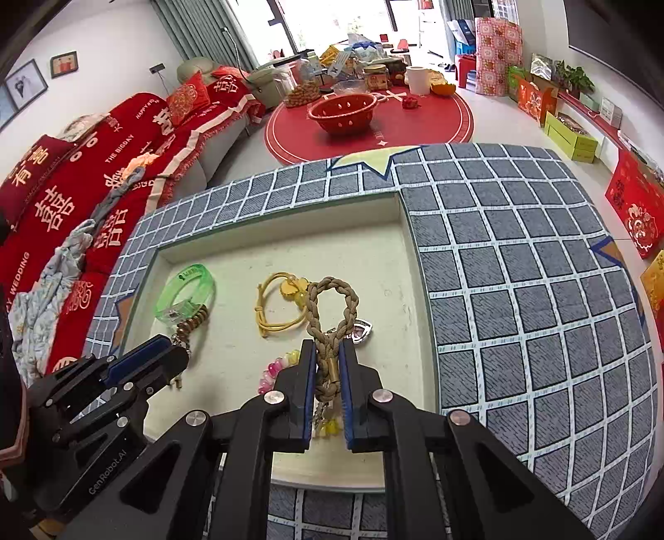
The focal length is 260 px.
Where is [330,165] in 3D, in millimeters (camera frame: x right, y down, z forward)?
(8, -151, 303)

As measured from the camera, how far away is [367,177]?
0.886 feet

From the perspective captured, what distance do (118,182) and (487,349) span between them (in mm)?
1763

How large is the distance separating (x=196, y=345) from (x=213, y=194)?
0.825 feet

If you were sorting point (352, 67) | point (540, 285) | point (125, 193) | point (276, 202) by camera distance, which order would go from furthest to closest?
1. point (125, 193)
2. point (352, 67)
3. point (276, 202)
4. point (540, 285)

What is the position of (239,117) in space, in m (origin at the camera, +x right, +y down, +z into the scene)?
(-0.630, -1.229, 1.520)

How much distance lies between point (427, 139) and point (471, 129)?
0.465ft

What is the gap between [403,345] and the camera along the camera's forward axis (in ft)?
0.544

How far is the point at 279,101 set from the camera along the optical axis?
6.160 feet

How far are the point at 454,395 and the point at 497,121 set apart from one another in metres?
1.896

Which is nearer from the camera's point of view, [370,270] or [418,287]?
[418,287]

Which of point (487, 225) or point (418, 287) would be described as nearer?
point (418, 287)

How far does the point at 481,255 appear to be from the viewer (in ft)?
0.597

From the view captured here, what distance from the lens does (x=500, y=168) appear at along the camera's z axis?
22.3cm

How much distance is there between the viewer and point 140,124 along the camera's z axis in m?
1.240

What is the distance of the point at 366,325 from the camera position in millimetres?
174

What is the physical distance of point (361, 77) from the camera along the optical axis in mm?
759
